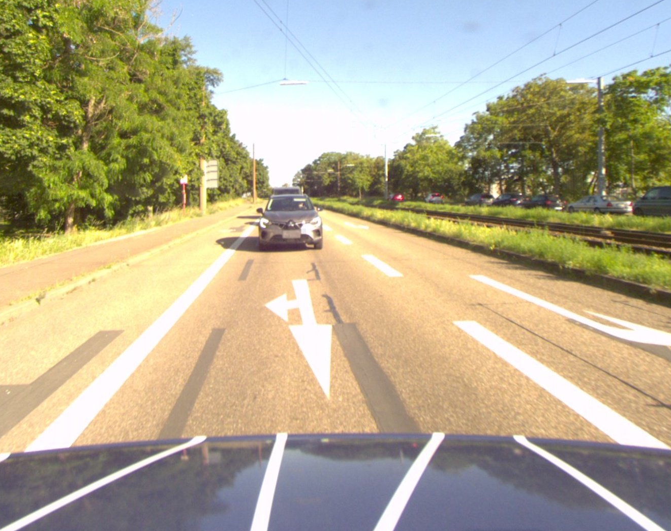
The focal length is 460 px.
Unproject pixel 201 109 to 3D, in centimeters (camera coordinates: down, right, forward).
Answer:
(-1294, -1130, 3611)

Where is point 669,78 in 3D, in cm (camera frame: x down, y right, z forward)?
(-1452, 2538, 3715)

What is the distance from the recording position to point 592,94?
149 ft

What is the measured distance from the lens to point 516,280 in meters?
9.14

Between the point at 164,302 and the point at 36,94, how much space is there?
328 inches

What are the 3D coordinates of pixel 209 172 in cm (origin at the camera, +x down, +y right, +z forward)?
(-845, -1168, 4068)

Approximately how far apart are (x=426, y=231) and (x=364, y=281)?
28.9ft

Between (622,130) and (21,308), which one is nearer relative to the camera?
(21,308)

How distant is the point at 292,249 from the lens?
1422cm

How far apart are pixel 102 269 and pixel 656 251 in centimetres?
1451

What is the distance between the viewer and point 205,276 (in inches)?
378

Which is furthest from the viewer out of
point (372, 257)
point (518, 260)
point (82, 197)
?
point (82, 197)

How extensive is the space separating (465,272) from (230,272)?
197 inches

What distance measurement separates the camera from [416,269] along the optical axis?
10368 millimetres

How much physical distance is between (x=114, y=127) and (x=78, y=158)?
5370 millimetres

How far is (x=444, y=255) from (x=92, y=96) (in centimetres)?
1247

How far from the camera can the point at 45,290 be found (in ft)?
24.9

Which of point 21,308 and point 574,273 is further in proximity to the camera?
point 574,273

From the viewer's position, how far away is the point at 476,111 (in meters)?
54.5

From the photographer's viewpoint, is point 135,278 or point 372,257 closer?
point 135,278

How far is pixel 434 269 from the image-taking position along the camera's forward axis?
10.4m

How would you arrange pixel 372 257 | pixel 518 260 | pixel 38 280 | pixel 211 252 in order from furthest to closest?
pixel 211 252, pixel 372 257, pixel 518 260, pixel 38 280

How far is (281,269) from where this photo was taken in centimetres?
1053
